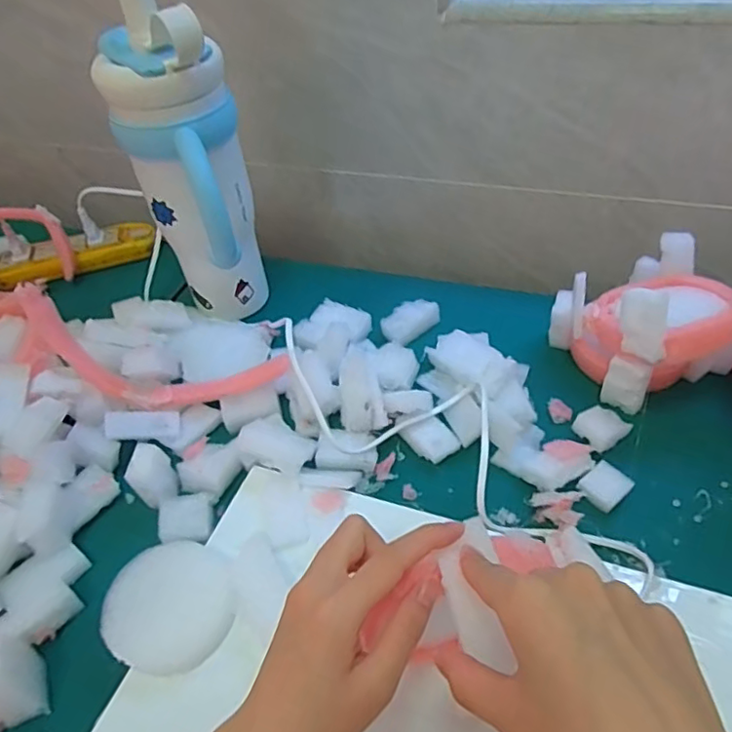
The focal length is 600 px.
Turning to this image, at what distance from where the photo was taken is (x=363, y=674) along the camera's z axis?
263mm

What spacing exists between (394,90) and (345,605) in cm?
55.8

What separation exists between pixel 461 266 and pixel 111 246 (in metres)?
0.424

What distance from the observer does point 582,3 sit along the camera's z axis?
53.2cm

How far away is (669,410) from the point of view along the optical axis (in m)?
0.484

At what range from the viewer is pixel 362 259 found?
2.691 feet

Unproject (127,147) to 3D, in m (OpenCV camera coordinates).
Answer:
(-0.194, -0.178, 0.491)

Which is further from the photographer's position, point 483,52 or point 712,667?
point 483,52

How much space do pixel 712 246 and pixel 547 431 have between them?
0.311 meters

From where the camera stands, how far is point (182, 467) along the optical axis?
47.2 cm

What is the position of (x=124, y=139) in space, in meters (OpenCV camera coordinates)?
(-0.195, -0.183, 0.487)

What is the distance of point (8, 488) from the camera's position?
0.461m

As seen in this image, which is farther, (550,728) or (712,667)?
(712,667)

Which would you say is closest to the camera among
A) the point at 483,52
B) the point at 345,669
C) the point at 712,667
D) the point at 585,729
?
the point at 585,729

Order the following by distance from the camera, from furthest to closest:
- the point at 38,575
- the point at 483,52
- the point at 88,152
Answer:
the point at 88,152 → the point at 483,52 → the point at 38,575

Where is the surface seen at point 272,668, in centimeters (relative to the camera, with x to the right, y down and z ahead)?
(-4.3, 13.8, 27.7)

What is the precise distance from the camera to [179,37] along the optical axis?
0.412 metres

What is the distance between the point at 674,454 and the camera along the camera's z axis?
0.456 meters

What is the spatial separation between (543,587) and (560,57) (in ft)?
1.718

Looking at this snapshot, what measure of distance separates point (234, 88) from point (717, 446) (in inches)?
24.53

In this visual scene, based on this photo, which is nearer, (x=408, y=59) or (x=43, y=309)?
(x=43, y=309)

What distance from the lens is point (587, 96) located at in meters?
0.572

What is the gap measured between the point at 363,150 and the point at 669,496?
0.507m
